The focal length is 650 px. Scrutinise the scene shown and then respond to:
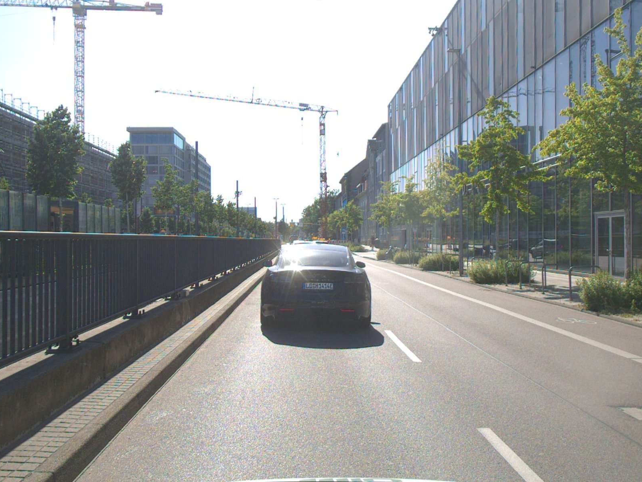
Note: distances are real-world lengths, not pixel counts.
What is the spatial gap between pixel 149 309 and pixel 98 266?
265 centimetres

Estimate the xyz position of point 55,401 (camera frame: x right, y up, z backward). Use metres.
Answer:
(-2.00, -1.15, -4.86)

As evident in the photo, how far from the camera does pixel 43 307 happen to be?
17.1 ft

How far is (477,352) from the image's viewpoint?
361 inches

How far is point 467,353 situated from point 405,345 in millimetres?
1043

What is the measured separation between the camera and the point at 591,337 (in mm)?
10877

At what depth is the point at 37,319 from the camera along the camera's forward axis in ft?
16.7

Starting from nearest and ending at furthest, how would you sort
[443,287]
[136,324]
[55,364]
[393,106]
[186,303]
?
1. [55,364]
2. [136,324]
3. [186,303]
4. [443,287]
5. [393,106]

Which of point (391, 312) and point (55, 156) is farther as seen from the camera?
point (55, 156)

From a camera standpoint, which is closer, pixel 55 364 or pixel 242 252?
pixel 55 364

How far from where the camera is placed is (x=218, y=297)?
48.5ft

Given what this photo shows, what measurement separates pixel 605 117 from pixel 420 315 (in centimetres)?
657

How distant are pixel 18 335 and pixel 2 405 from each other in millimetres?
756

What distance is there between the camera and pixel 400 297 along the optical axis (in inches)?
698

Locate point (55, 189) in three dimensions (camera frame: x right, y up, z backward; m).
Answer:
(-10.20, 1.88, -24.76)

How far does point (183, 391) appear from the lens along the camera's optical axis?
652 cm

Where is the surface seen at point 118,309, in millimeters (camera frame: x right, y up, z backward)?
(-2299, -737, -7353)

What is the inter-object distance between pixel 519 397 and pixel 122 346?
413cm

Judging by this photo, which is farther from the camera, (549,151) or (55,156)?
(55,156)

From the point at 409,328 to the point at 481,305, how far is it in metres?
5.12

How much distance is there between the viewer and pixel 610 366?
838 centimetres

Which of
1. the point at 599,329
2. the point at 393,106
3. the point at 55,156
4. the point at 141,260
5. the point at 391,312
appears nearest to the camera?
the point at 141,260

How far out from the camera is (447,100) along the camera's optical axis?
49.3m
